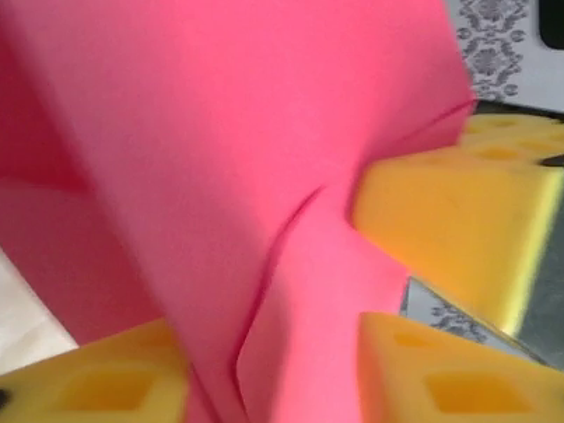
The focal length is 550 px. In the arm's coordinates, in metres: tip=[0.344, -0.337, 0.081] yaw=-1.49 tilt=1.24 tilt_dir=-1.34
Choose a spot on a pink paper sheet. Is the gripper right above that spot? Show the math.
Pink paper sheet: pixel (227, 25)
Where the gripper would land: (289, 336)
Offset right in the picture ~ -0.006 m
Offset up in the picture ~ 0.052 m
Picture right, in the arm's axes = (cos(yaw), sin(yaw)) = (cos(-1.49), sin(-1.49)) = (0.081, -0.997)
Picture up, in the arm's axes = (-sin(yaw), cos(yaw)) = (0.997, 0.081)
Move = offset right * picture right + offset up * picture up = -0.006 * (0.081, -0.997) + 0.052 * (0.997, 0.081) = (0.051, 0.010) m
New position = tip + move = (0.344, -0.337) + (0.051, 0.010) = (0.395, -0.327) m
Distance to move = sqrt(0.051**2 + 0.010**2) = 0.052 m
Lined up (within 0.02 m)? 0.052 >= 0.02, so no
